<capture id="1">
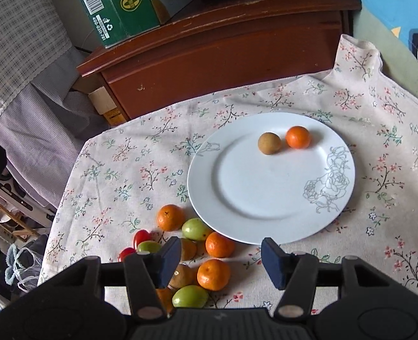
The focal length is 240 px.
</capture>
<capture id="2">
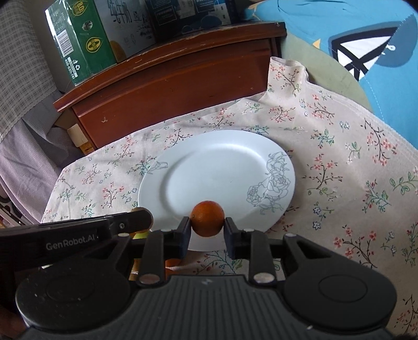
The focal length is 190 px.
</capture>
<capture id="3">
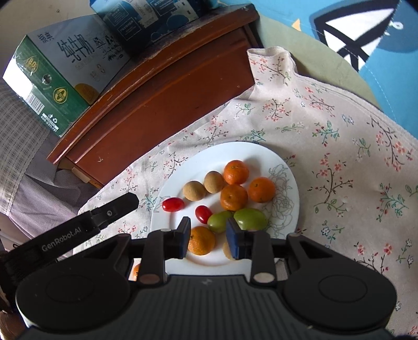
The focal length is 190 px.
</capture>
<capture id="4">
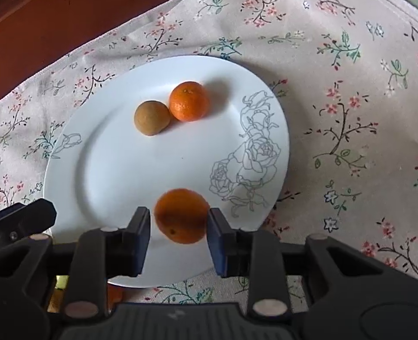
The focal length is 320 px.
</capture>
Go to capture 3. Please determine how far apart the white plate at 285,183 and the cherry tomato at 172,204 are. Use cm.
About 14.9 centimetres, straight-line.
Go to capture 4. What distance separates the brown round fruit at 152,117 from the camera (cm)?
About 24.9 centimetres from the camera.
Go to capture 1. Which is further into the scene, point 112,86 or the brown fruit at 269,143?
That's point 112,86.
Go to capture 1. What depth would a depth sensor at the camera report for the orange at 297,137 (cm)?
I'd estimate 27.9 centimetres.
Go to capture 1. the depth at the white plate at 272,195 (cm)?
About 26.5 centimetres.
